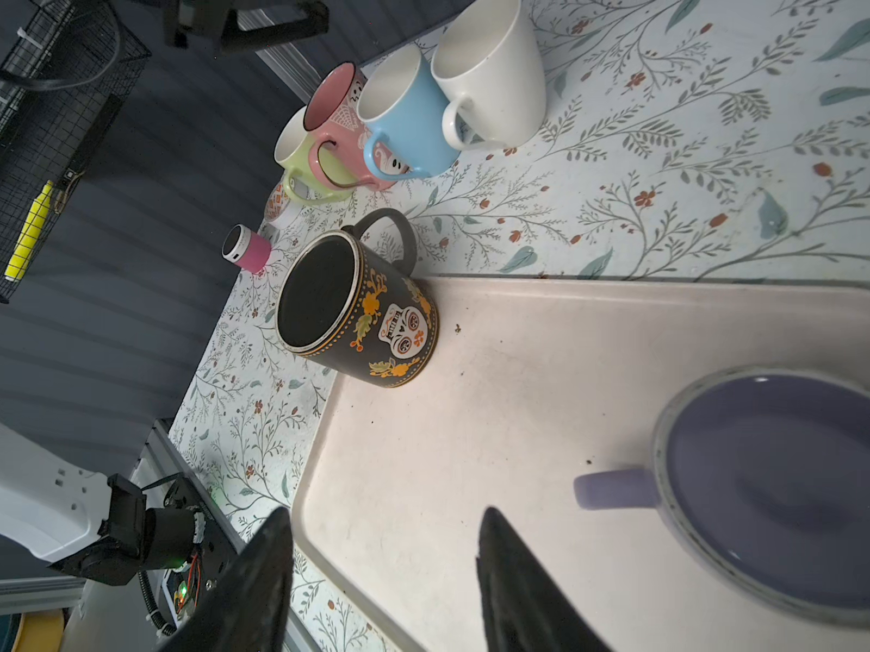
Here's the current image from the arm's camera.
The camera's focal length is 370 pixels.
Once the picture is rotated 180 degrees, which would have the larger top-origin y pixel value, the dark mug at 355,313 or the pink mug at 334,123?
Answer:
The pink mug.
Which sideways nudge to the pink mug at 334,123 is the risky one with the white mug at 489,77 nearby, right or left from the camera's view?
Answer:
Right.
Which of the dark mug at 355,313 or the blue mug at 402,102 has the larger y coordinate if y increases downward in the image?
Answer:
The dark mug.
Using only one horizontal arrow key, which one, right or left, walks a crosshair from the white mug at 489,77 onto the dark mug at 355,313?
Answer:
Left.
